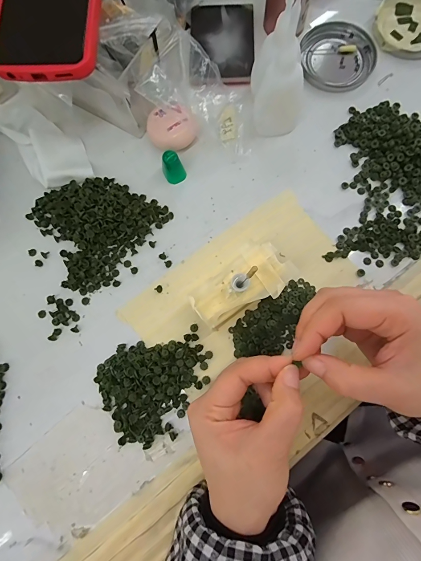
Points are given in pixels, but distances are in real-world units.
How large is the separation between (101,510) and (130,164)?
0.316 meters

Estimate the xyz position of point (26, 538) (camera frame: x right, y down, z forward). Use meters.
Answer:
(-0.151, 0.213, 0.249)

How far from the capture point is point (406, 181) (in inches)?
11.45

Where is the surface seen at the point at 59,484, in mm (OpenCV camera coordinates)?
(-127, 172, 255)

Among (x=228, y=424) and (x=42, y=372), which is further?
(x=42, y=372)

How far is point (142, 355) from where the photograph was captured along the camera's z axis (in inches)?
10.56

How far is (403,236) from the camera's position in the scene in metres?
0.280

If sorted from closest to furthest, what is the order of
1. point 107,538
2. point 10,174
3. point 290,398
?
1. point 290,398
2. point 107,538
3. point 10,174

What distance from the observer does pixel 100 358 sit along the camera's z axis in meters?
0.277

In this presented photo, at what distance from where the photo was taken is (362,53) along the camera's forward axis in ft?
1.096

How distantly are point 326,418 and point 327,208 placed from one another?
19.4 centimetres

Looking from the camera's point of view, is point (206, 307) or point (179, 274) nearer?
point (206, 307)

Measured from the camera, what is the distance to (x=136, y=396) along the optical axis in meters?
0.261

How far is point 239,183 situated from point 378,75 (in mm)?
193

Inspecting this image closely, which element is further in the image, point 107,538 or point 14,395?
point 14,395

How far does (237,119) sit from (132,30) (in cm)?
11.7

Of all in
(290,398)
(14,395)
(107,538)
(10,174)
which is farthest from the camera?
(10,174)

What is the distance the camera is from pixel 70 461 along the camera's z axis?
0.854ft

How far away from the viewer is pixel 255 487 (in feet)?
0.600

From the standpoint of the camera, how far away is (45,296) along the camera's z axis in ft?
0.948

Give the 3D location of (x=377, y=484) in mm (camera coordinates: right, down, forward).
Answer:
(136, 166, 240)

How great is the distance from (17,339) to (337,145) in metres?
0.361
